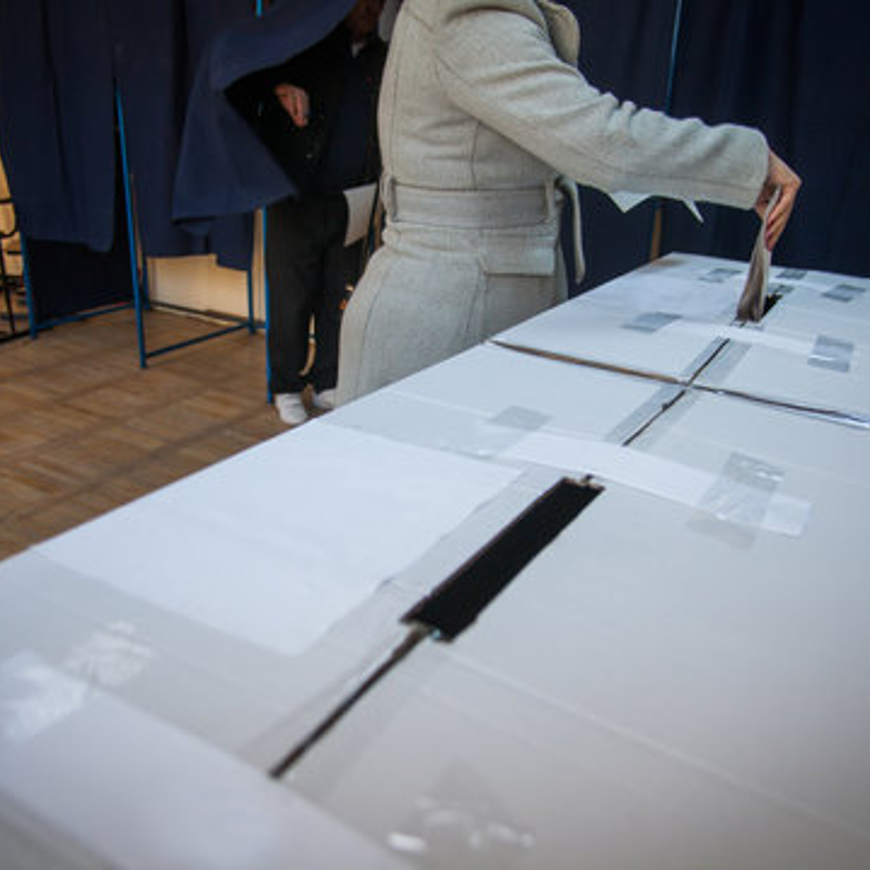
**Question:** The ballot paper located at (757, 271) and the dark trousers located at (308, 288): distance? Answer in feet. No need to be exact.
**Answer:** Estimated: 6 feet.

**Question:** Any idea how far the surface at (779, 733) is from the surface at (685, 56)? Answer in feet. No need to be exact.
**Answer:** Estimated: 8 feet.

**Question:** Calculate the distance from the surface at (39, 598) to the surface at (433, 131). Answer in feet. No need to be exact.
**Answer:** Looks like 3 feet.

**Question:** is the ballot paper located at (757, 271) more distant from the lens than the dark trousers located at (308, 288)
Return a boolean.
**Answer:** False

